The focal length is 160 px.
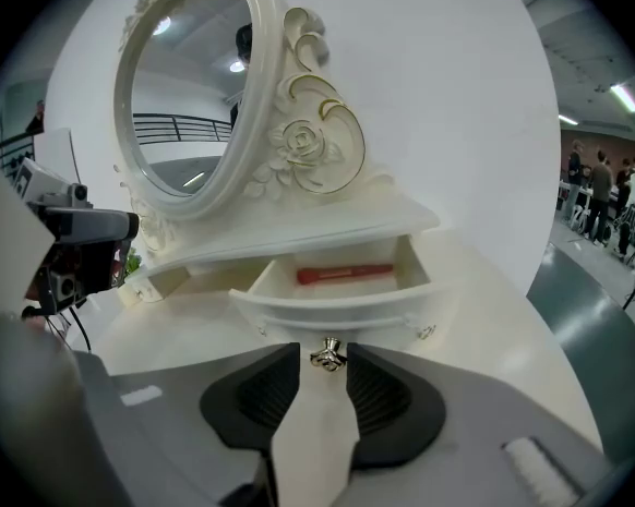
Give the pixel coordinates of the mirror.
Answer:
(182,104)

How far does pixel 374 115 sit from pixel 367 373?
286 mm

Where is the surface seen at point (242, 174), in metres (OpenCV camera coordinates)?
(-0.127, -0.134, 0.255)

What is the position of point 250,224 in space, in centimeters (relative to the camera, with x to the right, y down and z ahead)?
(-13.3, -5.9, 31.3)

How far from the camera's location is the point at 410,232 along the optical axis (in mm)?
132

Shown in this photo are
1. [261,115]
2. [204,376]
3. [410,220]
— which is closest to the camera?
[204,376]

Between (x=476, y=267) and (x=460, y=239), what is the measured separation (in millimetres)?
67

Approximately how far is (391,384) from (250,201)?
319 millimetres

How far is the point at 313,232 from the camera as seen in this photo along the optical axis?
6.31 inches

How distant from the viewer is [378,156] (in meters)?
0.214

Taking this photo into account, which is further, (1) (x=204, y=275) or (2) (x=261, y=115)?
(1) (x=204, y=275)

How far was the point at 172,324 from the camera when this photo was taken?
25.7 cm

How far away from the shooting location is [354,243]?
143mm

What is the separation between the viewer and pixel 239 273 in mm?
342

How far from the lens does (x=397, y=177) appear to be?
0.224 metres

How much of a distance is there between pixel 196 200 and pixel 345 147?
0.295 meters

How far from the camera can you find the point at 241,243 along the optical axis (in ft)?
0.655

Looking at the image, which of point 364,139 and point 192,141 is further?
point 192,141
